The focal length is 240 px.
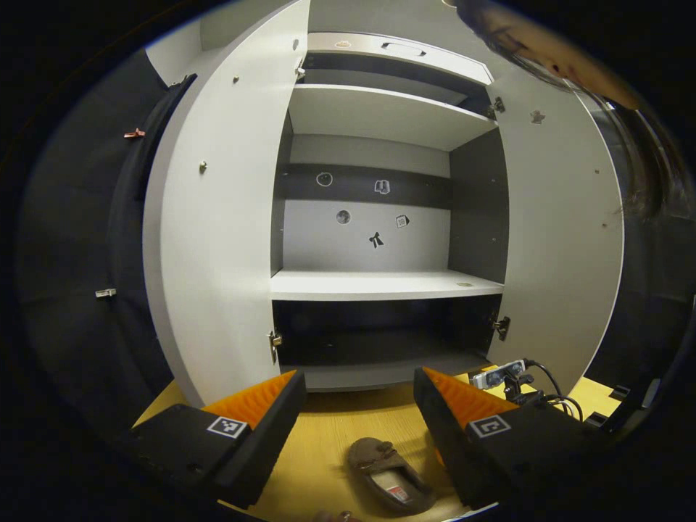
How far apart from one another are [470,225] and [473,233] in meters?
0.031

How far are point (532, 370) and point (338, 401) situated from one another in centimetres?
43.4

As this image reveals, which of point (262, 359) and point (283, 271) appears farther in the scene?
point (283, 271)

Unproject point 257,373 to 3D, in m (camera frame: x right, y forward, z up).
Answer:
(-0.119, 0.250, -0.164)

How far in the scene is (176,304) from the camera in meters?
0.108

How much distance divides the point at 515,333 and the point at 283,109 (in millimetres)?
647

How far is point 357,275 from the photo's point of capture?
0.536 m

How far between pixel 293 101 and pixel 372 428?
0.826 meters

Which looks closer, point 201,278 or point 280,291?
point 201,278

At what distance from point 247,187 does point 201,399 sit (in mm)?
233

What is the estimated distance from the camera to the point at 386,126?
20.48 inches

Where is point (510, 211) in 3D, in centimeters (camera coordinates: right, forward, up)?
(34.4, 39.4, 12.2)

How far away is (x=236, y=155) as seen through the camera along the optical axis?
178 mm

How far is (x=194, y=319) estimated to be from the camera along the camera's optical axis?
0.421ft

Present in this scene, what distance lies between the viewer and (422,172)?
635mm

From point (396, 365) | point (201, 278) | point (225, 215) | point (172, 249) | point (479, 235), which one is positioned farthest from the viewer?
point (479, 235)

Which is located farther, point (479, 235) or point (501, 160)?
point (479, 235)

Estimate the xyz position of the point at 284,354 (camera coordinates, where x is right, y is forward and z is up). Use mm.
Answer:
(-145, 471, -240)

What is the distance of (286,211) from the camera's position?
62.5cm

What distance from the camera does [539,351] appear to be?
283mm

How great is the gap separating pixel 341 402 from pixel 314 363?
0.147m

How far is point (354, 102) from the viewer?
16.00 inches

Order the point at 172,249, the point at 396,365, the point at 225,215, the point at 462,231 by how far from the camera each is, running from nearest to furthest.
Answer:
the point at 172,249 → the point at 225,215 → the point at 396,365 → the point at 462,231
